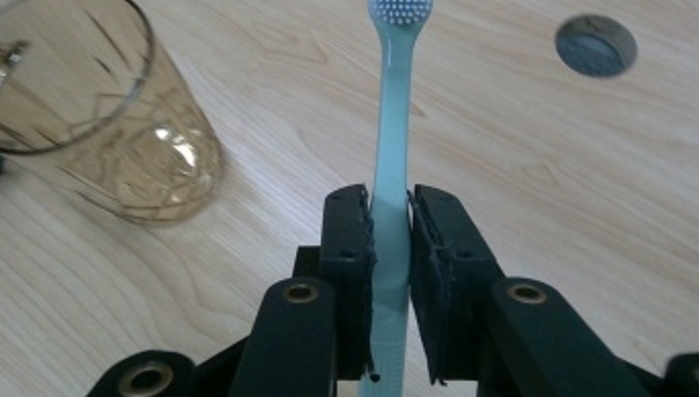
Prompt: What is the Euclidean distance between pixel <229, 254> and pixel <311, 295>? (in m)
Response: 0.179

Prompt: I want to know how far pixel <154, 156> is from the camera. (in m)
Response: 0.189

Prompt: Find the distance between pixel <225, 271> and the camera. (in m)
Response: 0.237

